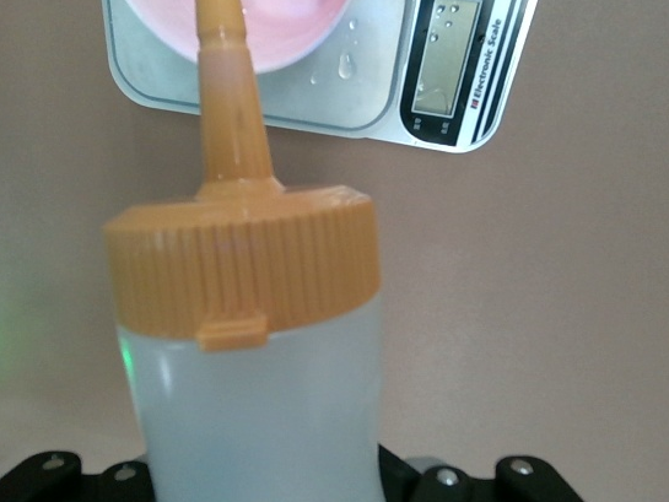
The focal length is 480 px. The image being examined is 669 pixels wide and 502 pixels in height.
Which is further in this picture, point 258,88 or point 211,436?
point 258,88

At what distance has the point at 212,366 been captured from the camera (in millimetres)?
78

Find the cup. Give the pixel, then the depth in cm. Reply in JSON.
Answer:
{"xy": [293, 15], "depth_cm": 20.8}

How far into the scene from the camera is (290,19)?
0.21 metres

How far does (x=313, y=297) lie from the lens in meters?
0.08

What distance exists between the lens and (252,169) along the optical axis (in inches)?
9.62

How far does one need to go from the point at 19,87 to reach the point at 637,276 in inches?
15.76

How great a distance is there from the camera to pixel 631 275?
0.29 m

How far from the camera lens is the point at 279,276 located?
0.08 meters

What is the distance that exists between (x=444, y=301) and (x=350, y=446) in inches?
9.09

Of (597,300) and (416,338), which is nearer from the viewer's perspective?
(597,300)

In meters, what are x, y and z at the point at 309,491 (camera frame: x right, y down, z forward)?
(-0.005, 0.044, 0.087)

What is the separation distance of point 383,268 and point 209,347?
0.808ft

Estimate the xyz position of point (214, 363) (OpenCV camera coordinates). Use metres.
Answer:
(-0.020, 0.019, 0.078)

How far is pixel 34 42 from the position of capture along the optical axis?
10.76 inches

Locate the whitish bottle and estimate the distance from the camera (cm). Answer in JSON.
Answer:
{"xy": [253, 387], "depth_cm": 8.0}

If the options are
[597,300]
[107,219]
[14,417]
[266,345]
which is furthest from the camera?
[14,417]

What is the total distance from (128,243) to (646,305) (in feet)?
1.07

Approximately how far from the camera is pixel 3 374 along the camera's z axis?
430 millimetres
